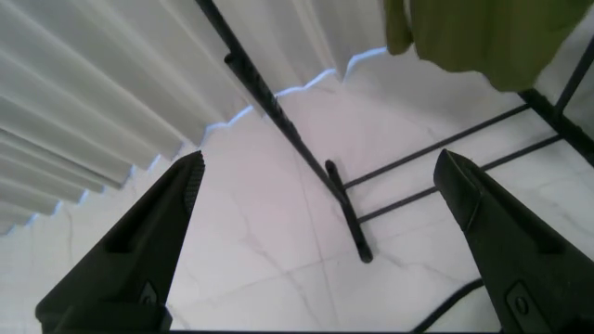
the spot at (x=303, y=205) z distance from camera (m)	1.18
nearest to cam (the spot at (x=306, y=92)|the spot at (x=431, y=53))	spot at (x=431, y=53)
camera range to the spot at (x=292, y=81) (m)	1.44
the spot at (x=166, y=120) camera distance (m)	1.38
